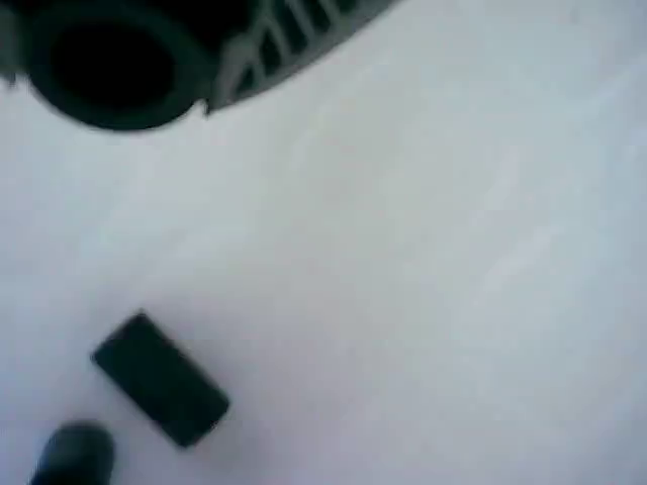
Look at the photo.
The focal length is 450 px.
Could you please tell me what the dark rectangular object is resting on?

The dark rectangular object is resting on a pale, whitish surface.

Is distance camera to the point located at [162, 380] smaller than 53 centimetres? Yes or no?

yes

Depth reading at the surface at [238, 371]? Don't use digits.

twenty-seven centimetres

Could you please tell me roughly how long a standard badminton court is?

A standard badminton court is 13.4 metres long, or about 44 feet.

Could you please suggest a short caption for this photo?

Dark objects against a pale surface

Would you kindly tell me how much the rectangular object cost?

I'm afraid I can't tell its price from a photo.

